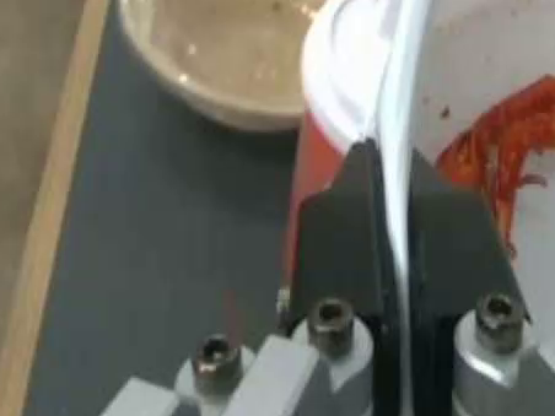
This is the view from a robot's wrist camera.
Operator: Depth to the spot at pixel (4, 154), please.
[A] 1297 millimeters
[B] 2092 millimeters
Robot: [A]
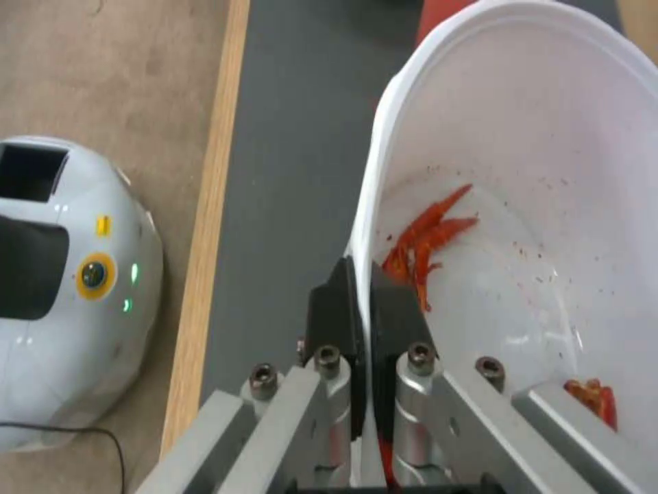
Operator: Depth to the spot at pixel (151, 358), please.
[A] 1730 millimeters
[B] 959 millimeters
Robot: [B]
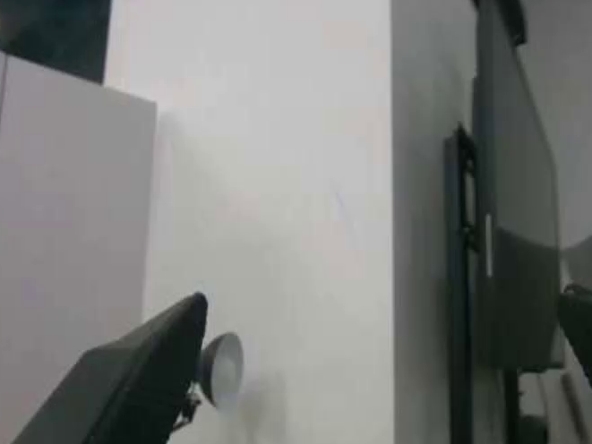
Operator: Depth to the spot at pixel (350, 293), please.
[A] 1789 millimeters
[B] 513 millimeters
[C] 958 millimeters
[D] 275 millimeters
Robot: [C]
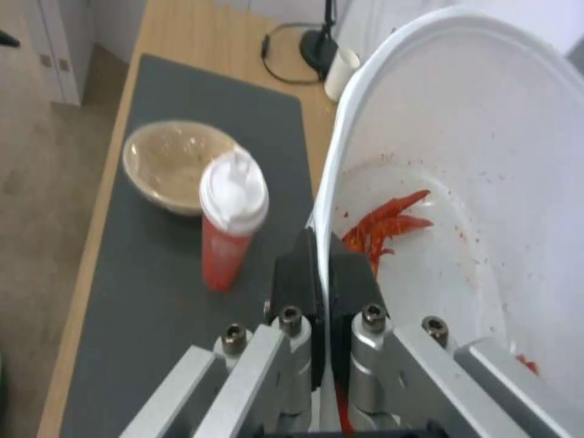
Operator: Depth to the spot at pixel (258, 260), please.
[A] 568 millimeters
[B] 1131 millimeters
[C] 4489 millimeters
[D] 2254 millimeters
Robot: [A]
